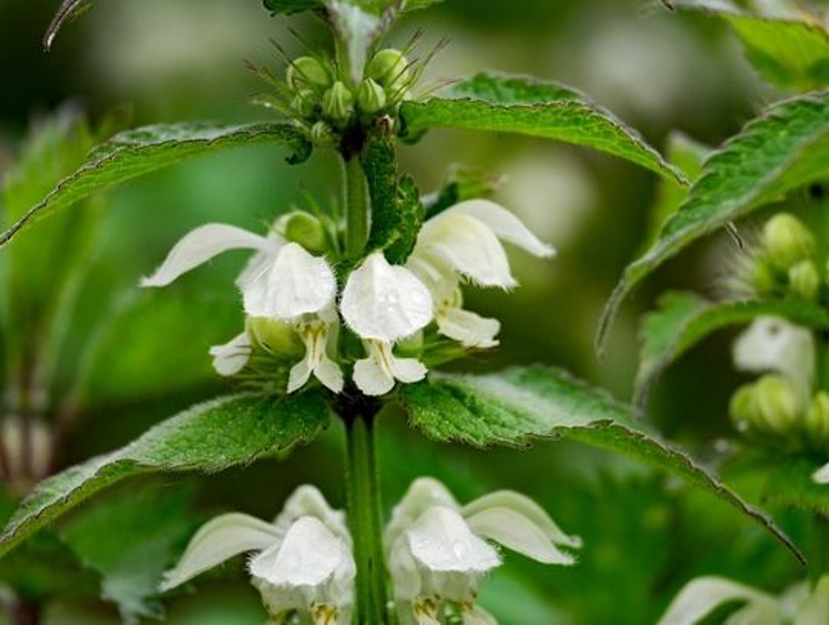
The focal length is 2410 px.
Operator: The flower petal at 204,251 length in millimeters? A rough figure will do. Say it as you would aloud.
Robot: fourteen millimetres
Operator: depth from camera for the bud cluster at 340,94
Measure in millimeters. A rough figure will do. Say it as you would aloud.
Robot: two hundred fifty millimetres
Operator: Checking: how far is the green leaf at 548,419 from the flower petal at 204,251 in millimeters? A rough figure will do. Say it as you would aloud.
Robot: forty-three millimetres
